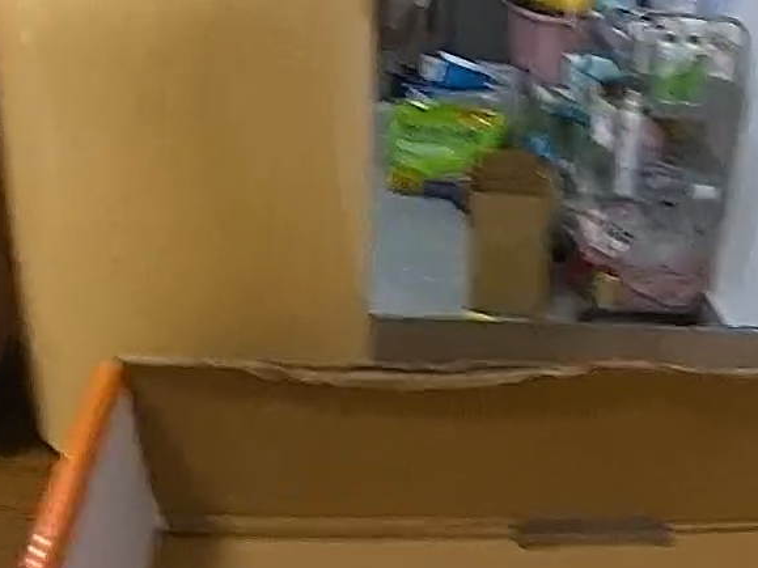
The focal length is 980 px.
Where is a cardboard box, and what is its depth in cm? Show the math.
Pixel: (512, 183)
Edge pixels: (470, 230), (549, 235)
Span in pixels = √((549 − 470)² + (235 − 230)²) = 79 px
True span ≈ 16.9 cm
Distance from the camera = focal length × true span / span in pixels = 980 × 16.9 / 79 = 209.6 cm
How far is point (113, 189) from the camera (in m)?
0.313
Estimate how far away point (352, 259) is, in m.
0.370
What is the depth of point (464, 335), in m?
0.454
